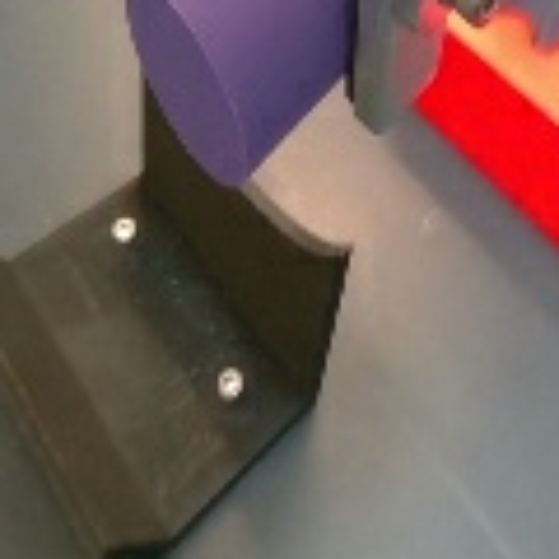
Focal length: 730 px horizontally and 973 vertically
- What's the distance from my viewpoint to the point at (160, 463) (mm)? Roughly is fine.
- 283 mm.
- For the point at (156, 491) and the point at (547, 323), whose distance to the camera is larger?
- The point at (547, 323).
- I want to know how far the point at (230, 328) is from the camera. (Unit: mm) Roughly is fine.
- 316 mm.
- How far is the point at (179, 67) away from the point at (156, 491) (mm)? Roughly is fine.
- 175 mm.
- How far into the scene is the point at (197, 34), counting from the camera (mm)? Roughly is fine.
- 117 mm.
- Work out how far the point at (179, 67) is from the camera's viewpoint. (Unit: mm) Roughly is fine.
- 128 mm.
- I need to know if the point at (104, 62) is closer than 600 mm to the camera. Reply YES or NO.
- YES.
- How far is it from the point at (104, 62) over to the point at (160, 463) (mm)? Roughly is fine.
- 188 mm.
